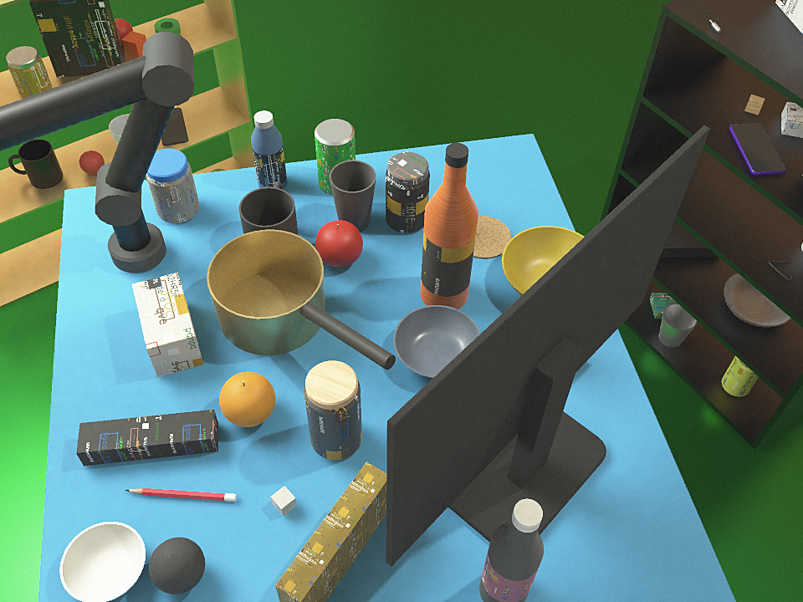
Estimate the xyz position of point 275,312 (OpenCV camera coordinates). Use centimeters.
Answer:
(-19.5, 1.7, 131.4)

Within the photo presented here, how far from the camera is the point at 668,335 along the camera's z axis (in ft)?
7.271

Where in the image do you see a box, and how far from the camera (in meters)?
[147, 437], 1.141 meters

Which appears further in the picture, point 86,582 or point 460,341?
point 460,341

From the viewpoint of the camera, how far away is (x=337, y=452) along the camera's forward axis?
114.3 cm

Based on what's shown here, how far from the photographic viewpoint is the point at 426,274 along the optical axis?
127.9 cm

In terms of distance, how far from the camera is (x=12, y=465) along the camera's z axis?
6.662 ft

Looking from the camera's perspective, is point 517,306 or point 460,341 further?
point 460,341

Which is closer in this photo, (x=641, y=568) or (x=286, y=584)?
(x=286, y=584)

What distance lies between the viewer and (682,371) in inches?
87.00

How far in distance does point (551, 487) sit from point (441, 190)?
427 mm

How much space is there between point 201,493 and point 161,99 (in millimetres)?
521

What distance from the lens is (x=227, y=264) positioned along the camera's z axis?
1.301 metres

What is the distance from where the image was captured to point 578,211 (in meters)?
2.577

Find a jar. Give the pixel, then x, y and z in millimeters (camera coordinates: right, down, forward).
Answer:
(172,186), at (-366, -182, 1359)

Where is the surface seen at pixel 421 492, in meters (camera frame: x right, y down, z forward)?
(0.021, 0.197, 0.873)

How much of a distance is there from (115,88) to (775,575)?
1697 millimetres

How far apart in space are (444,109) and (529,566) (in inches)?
84.30

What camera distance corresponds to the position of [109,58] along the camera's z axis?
6.672 feet
